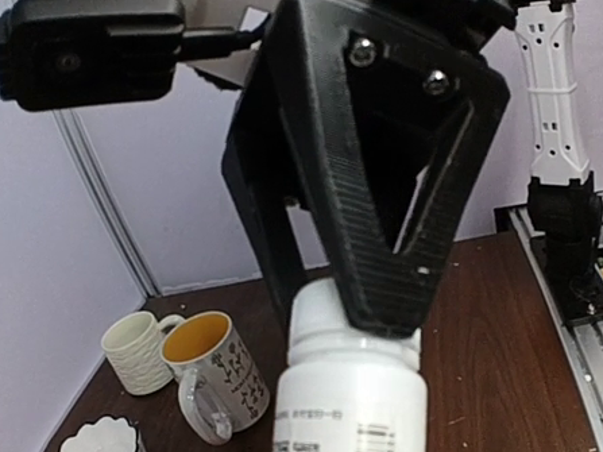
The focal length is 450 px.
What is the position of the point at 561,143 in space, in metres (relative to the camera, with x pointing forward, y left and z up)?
(0.415, -0.269, 0.090)

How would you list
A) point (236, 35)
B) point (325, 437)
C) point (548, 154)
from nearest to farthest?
1. point (325, 437)
2. point (236, 35)
3. point (548, 154)

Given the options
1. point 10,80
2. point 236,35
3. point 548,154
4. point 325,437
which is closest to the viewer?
point 325,437

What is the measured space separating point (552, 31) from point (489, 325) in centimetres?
33.9

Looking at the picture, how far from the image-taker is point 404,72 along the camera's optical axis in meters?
0.106

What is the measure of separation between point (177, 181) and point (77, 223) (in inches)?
8.25

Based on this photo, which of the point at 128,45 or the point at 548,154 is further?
the point at 548,154

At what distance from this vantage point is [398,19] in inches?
4.18

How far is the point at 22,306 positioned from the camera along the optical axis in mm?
627

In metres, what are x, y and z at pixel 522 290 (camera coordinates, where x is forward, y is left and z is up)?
(0.531, -0.283, -0.081)

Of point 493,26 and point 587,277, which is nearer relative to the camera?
point 493,26

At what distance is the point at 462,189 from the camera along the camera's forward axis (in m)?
0.102

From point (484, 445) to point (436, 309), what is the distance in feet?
0.739

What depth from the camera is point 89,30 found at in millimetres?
102

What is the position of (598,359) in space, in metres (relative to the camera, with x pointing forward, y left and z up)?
(0.386, -0.306, -0.136)

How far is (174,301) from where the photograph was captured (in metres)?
0.834

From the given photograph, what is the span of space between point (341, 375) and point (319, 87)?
0.059m

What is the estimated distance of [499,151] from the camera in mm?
682

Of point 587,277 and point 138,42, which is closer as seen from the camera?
point 138,42

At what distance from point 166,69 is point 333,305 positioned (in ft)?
0.265

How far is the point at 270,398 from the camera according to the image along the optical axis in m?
0.520

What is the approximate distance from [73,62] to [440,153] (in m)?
0.100

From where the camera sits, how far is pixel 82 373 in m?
0.706
